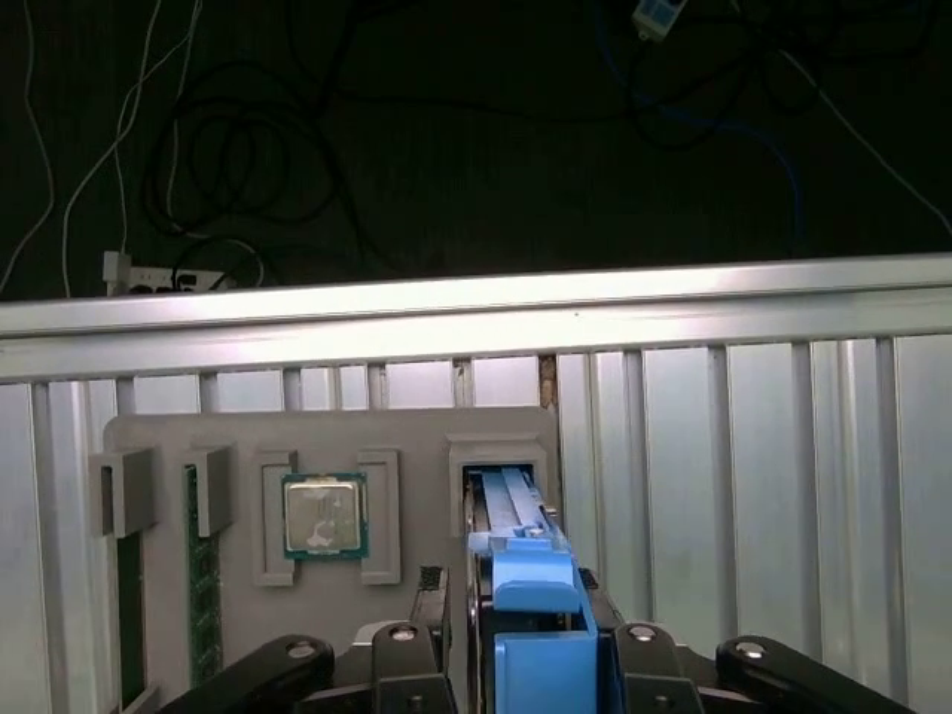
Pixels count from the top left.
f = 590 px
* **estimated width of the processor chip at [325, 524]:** 1.4in.
